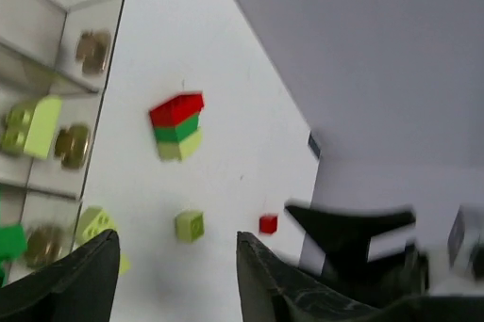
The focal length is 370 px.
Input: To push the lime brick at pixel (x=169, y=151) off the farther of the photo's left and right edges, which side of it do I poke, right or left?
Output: left
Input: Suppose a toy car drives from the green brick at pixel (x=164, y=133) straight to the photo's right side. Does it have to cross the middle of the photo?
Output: yes
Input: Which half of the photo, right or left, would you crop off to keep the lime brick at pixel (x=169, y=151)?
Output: right
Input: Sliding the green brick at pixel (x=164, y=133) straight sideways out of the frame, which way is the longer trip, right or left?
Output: right
